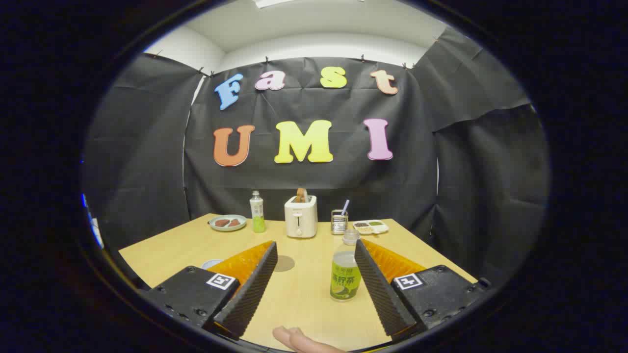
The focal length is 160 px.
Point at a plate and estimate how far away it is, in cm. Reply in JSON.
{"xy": [228, 222], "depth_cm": 65.3}
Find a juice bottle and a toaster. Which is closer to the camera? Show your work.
Juice bottle: at (345, 269), depth ≈ 22.4 cm
Toaster: at (300, 216), depth ≈ 59.3 cm
Compare the depths: 22.4 < 59.3
Closer: juice bottle
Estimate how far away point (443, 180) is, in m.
0.761
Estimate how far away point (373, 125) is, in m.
0.872
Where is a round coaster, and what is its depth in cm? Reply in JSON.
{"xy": [283, 263], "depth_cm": 40.0}
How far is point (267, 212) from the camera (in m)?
0.858
